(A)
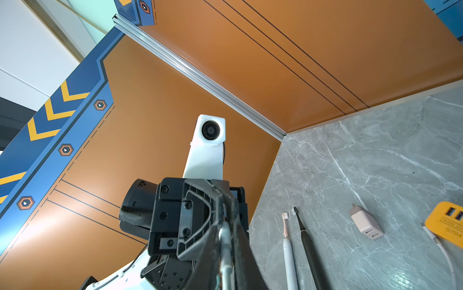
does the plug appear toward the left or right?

right

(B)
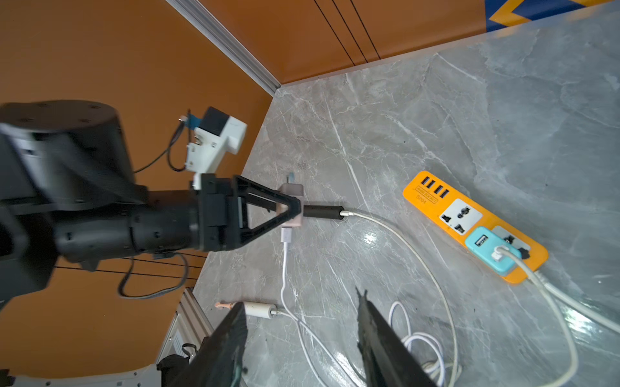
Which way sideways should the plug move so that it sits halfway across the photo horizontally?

left

